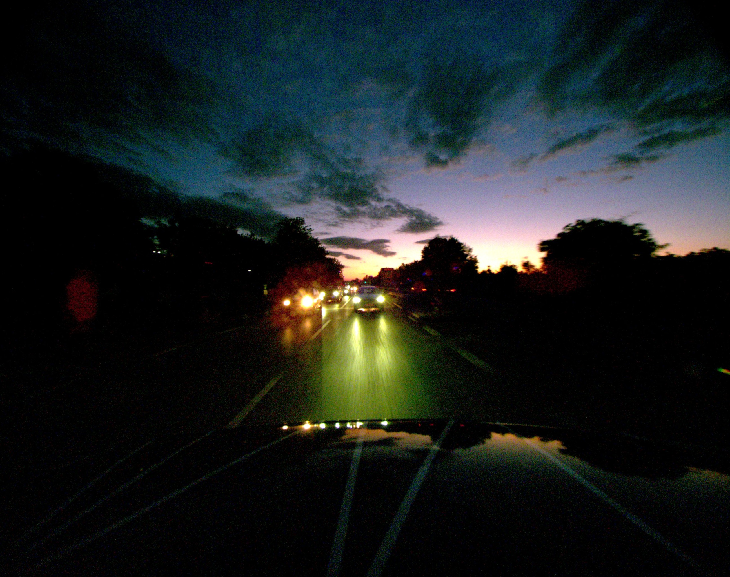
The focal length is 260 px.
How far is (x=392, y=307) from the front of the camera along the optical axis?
1729 centimetres

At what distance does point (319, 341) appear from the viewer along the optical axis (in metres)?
7.69

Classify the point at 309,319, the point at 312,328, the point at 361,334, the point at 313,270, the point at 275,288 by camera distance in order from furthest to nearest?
the point at 313,270
the point at 275,288
the point at 309,319
the point at 312,328
the point at 361,334

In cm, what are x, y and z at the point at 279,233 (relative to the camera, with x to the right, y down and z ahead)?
(-1808, -1205, 5315)

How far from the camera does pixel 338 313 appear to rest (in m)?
14.9

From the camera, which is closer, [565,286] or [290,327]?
[290,327]

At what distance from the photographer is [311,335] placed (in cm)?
869

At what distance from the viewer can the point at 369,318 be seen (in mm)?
12455

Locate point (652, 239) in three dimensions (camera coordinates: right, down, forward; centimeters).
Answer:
(3691, -671, 3304)

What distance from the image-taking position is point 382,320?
11578mm

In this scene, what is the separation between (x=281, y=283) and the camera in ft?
129

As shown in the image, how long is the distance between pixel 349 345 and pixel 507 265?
54.9 metres

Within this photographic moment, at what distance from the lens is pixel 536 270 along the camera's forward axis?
98.4 feet

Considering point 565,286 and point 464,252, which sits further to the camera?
point 464,252

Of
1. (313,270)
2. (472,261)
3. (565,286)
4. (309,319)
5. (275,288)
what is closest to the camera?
(309,319)

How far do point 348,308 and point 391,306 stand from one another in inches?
123

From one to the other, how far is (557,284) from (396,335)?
2516 cm

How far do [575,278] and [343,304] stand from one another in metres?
20.9

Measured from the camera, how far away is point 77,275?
802 inches

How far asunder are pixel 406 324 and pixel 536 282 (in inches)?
1007

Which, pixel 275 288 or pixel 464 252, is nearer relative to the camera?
pixel 275 288

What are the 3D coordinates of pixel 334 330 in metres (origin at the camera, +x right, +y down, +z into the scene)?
(-1.17, 1.44, 9.43)

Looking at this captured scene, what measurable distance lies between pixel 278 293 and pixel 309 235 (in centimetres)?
1673
